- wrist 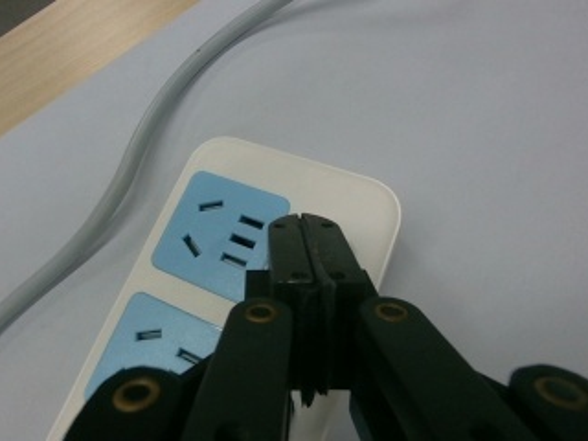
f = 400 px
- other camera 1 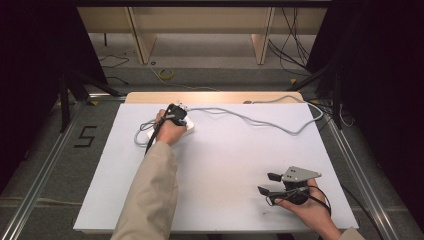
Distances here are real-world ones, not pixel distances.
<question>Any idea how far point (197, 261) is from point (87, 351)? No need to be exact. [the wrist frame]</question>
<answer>7 cm</answer>
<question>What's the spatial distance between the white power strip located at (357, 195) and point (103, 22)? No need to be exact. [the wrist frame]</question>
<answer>21 cm</answer>
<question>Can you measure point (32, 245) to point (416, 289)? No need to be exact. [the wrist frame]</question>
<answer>15 cm</answer>
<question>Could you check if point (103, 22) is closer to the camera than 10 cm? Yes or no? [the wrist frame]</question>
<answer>no</answer>
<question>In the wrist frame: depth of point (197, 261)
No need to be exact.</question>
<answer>12 cm</answer>
